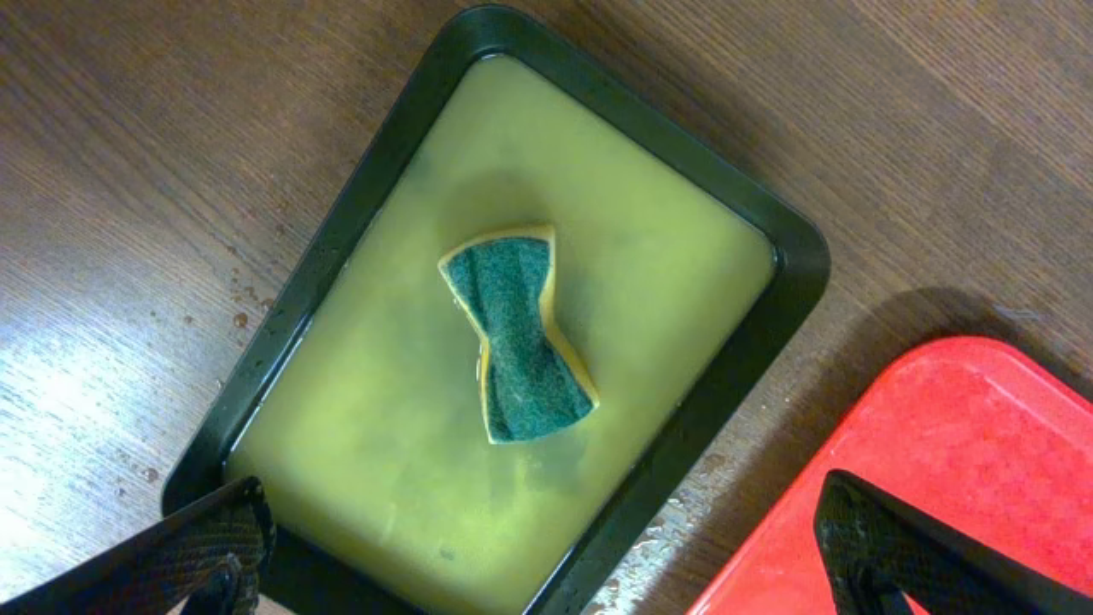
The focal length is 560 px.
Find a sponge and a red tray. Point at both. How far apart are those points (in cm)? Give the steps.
Sponge: pixel (537, 392), depth ≈ 24.5 cm
Red tray: pixel (965, 433), depth ≈ 28.0 cm
Difference in the image plane ≈ 22.0 cm
Depth difference = 28.0 - 24.5 = 3.5 cm
Straight-line distance = √(difference in the image plane² + depth difference²) = √(22.0² + 3.5²) = 22.3 cm
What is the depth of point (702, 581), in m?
0.294
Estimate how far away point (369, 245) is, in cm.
26.1
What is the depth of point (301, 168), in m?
0.260
